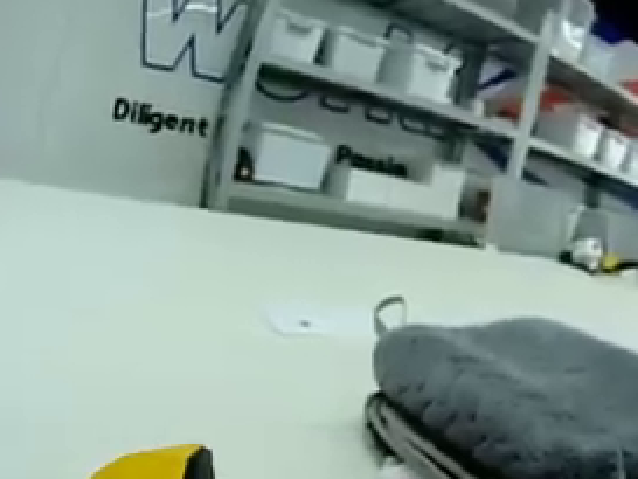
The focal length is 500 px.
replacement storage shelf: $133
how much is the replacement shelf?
$133
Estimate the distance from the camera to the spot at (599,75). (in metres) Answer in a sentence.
From the viewpoint of this photo, the spot at (599,75) is 2.68 metres away.
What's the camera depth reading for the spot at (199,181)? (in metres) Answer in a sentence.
The distance between the lens and the spot at (199,181) is 2.59 metres.
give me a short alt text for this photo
a soft folded cloth sits on a pale tabletop with shelves of bins behind it.
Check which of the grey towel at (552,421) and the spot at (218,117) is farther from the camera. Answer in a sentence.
Of the grey towel at (552,421) and the spot at (218,117), the more remote from the camera is the spot at (218,117).
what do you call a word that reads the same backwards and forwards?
a palindrome
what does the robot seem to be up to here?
it looks like it's getting ready to handle the folded cloth on the table, though the exact task isn't clear.
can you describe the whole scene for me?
a fluffy grey folded cloth with a small loop rests on the right side of a white table, and a bit of something yellow pokes in at the bottom. behind it are metal shelves holding mostly white bins, against a wall with lettering that includes the word 'diligent'. the picture is tilted and a little blurry.
